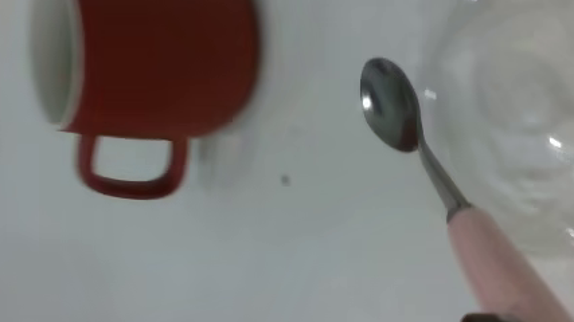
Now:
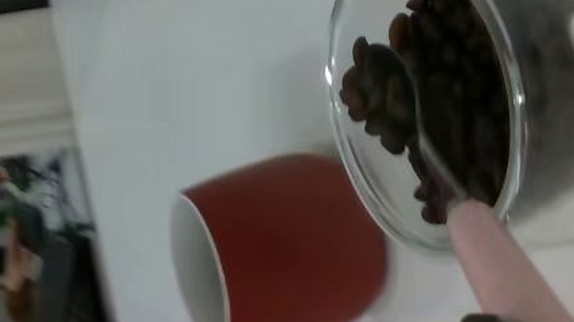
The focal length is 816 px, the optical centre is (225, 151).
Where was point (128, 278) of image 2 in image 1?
out of view
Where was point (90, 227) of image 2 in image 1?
out of view
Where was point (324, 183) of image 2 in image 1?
out of view
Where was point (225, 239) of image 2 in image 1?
out of view
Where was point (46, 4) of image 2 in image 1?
out of view
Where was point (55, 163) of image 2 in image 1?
out of view
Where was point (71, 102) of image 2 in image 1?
out of view
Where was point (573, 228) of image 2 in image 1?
out of view
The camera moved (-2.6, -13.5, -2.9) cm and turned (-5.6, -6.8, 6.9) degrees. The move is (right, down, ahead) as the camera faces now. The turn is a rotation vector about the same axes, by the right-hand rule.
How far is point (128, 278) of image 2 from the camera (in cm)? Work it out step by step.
In image 1: out of view, so can't triangulate
Depth by eye: about 91.6 cm
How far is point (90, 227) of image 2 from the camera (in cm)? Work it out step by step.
In image 1: out of view, so can't triangulate
Depth by eye: about 142.8 cm
